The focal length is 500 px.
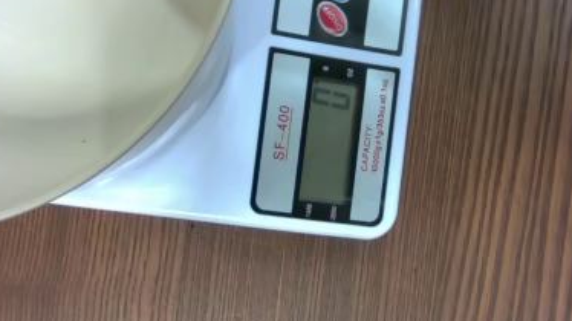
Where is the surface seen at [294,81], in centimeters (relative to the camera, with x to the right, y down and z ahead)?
(0.4, -3.2, 20.5)

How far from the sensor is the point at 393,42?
0.686 feet

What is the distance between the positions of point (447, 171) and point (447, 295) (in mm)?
56

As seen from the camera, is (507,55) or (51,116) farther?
(507,55)

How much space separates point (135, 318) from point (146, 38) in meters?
0.12

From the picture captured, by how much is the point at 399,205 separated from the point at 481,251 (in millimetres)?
43

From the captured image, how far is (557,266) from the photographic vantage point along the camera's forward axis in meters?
0.21

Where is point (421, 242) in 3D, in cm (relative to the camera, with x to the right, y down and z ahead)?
(6.1, 3.7, 21.8)

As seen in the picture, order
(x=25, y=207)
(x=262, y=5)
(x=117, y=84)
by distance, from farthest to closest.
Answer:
(x=262, y=5), (x=117, y=84), (x=25, y=207)

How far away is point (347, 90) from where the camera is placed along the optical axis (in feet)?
0.68

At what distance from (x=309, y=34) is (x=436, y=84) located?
63 millimetres

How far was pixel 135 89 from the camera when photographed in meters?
0.18

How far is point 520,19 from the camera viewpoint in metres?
0.22

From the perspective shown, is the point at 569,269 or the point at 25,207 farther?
the point at 569,269

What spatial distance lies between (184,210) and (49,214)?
6.8cm

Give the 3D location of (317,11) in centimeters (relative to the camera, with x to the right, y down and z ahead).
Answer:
(1.3, -6.1, 20.7)

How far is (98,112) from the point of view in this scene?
18.2 cm

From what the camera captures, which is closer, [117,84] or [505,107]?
[117,84]

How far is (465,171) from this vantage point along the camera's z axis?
21.9 cm

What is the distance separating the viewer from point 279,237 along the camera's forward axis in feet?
0.73

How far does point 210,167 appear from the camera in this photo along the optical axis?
0.20 metres

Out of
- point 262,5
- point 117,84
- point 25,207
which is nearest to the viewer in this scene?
point 25,207

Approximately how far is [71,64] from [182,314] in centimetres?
11.2
